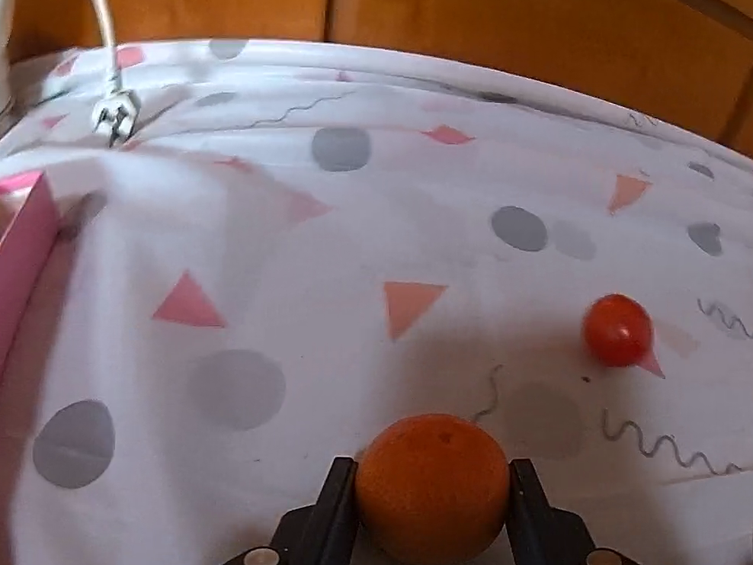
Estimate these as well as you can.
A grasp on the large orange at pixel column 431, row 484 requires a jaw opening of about 1.4 inches.
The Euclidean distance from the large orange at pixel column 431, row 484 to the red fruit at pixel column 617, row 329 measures 4.3 inches.
